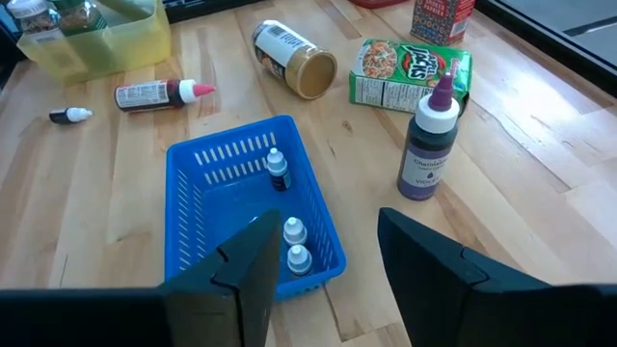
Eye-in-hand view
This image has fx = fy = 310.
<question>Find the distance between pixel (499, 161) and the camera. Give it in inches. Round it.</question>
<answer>about 12 inches</answer>
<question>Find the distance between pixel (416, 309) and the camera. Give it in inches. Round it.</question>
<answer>about 3 inches</answer>
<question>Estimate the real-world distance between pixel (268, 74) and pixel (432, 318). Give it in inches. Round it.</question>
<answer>about 16 inches</answer>
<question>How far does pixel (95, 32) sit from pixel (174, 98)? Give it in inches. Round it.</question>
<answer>about 6 inches</answer>
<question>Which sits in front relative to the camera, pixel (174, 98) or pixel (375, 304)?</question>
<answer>pixel (375, 304)</answer>
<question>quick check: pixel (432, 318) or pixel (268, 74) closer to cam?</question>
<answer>pixel (432, 318)</answer>
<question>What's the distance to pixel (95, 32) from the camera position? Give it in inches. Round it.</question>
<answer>about 17 inches</answer>
